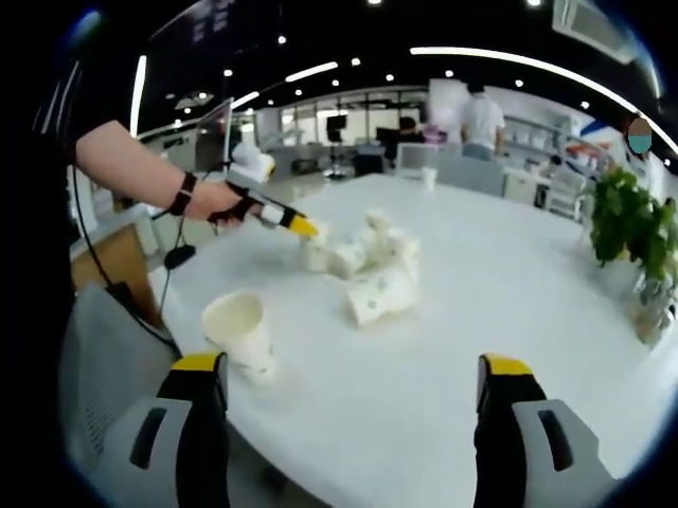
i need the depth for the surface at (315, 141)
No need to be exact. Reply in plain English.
Roughly 494 centimetres.

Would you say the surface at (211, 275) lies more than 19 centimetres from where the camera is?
Yes.

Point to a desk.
(498, 286)

